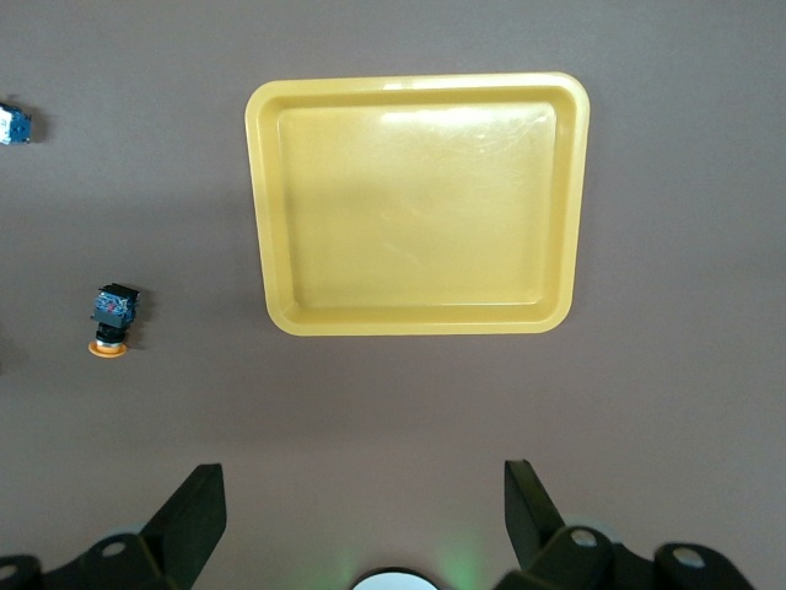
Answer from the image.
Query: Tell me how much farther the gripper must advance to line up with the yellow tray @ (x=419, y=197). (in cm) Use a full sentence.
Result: Looking down the gripper's axis, the fingertips are behind the yellow tray by 35.8 centimeters.
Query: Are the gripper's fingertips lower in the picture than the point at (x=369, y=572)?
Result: No.
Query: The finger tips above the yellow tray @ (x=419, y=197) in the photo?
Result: No.
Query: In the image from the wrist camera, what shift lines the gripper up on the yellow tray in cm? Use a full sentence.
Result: Relative to where the gripper currently aims, the yellow tray lies 3.9 centimeters right and 12.5 centimeters up.
